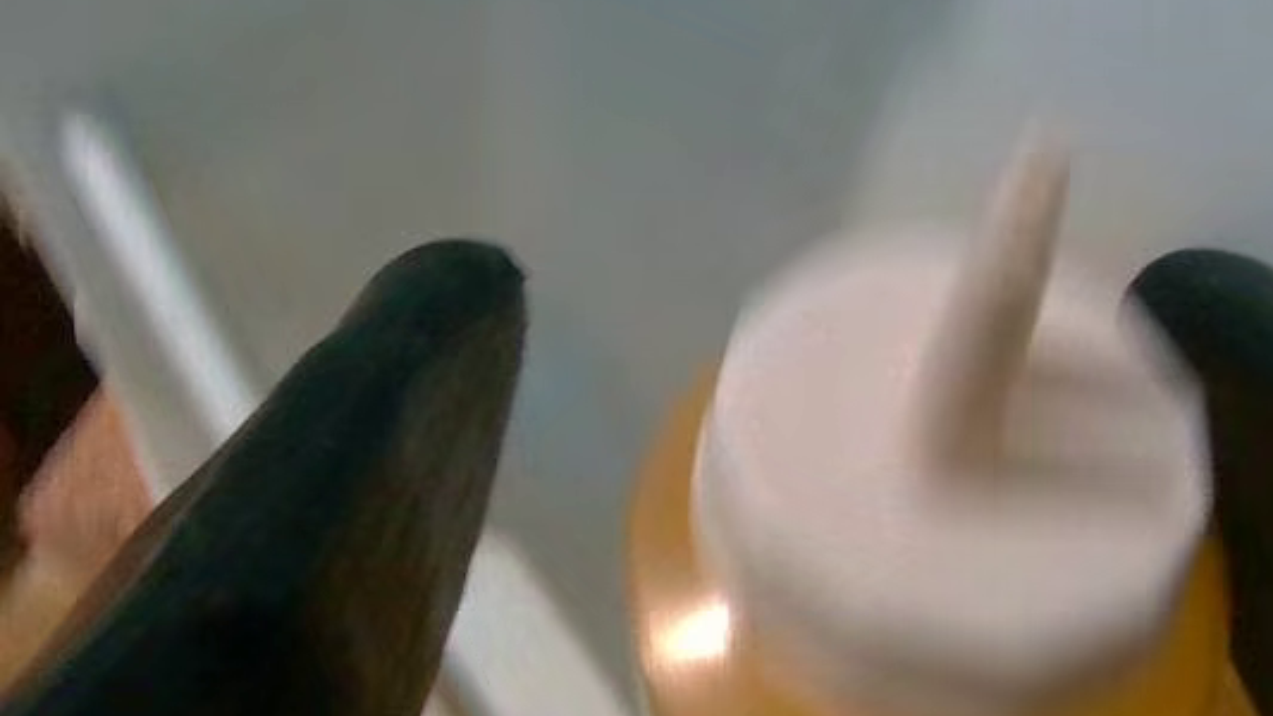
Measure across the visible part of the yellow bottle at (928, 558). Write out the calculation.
Real span ≈ 4.5 cm
Opposite edges: (637, 637), (1207, 483)
Span in pixels = √((1207 - 637)² + (637 - 483)²) = 590 px
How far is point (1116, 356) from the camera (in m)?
0.078
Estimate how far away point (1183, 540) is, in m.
0.070
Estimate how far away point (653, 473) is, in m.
0.082
